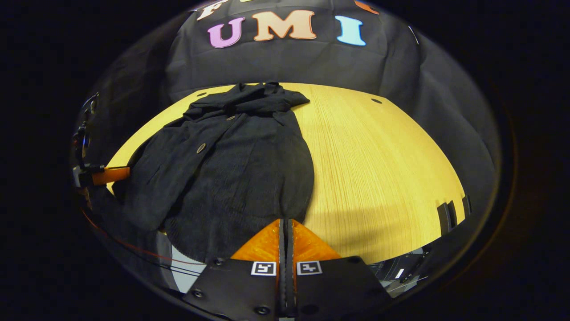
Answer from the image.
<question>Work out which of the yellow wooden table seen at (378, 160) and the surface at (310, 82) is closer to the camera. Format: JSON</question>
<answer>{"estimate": "yellow wooden table seen at (378, 160)"}</answer>
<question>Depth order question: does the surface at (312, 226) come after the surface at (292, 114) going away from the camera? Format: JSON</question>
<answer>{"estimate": false}</answer>
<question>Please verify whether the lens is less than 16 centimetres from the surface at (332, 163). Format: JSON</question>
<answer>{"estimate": false}</answer>
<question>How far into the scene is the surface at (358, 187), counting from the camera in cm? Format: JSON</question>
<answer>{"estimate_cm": 18.6}</answer>
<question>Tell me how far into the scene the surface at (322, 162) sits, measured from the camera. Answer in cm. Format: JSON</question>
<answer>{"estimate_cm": 21.9}</answer>
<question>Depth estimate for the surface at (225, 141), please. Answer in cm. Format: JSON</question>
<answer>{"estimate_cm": 23.2}</answer>
